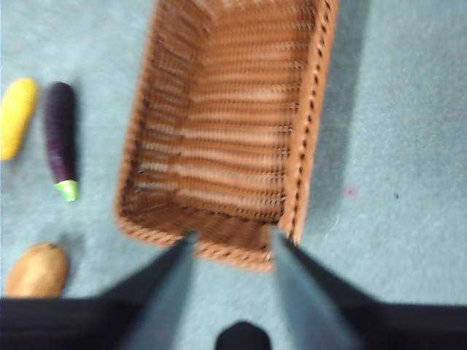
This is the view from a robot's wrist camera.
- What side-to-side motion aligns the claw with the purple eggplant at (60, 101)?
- 238 millimetres left
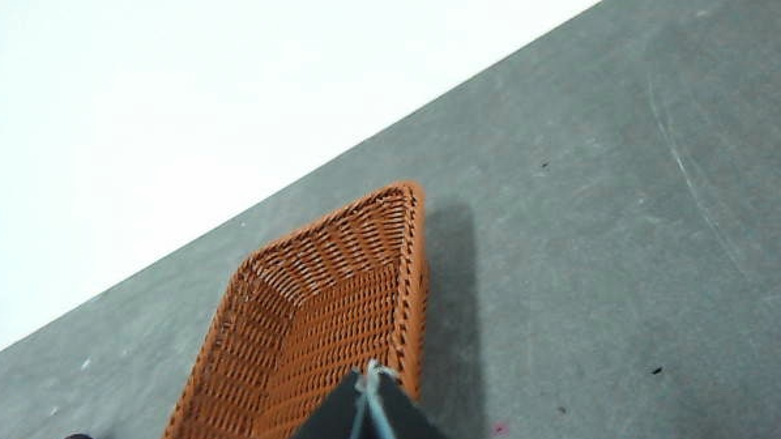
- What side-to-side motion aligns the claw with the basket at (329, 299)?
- 36 millimetres left
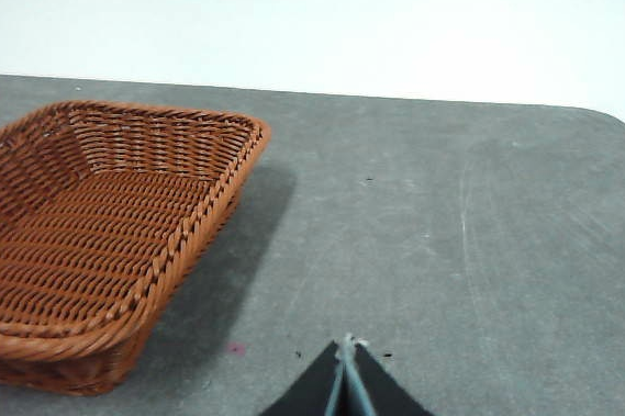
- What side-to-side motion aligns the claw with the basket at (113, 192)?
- 189 millimetres left
